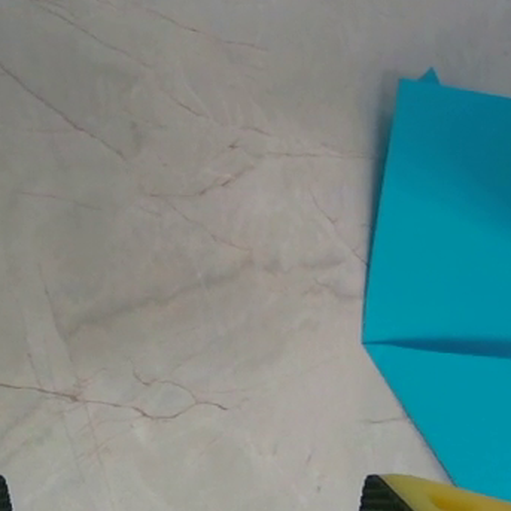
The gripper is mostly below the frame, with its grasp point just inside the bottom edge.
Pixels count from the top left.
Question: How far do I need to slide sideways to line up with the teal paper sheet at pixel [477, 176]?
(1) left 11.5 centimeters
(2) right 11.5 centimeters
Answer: (2)

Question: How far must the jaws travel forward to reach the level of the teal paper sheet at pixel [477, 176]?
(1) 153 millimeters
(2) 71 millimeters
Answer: (1)

